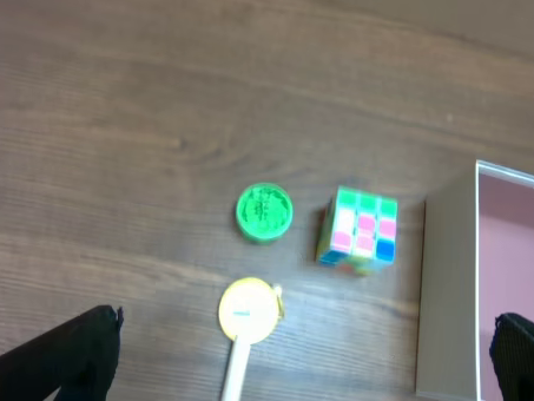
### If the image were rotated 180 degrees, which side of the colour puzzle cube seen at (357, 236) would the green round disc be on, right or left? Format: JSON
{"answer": "right"}

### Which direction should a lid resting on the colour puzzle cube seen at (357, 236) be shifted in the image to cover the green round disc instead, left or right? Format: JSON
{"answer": "left"}

